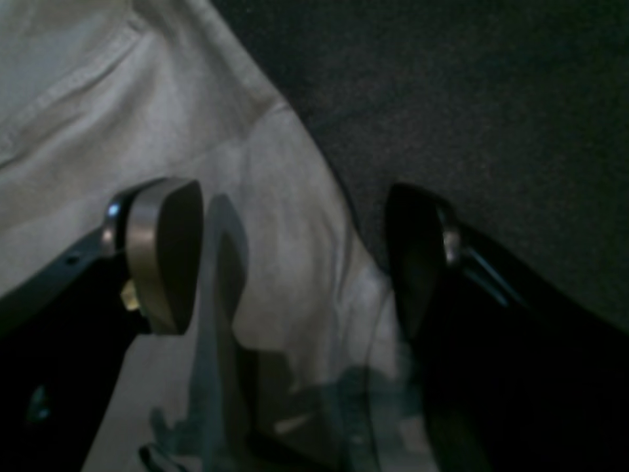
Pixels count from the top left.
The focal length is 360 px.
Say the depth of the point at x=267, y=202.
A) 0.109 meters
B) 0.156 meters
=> A)
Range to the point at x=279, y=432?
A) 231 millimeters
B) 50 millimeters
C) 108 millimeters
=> C)
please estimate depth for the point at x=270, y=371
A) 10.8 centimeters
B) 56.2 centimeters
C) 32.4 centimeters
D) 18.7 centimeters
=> A)
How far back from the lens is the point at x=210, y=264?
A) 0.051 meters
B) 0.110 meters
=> B)
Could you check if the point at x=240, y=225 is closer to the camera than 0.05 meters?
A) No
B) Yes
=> A)
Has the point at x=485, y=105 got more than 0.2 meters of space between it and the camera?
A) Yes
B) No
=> B)
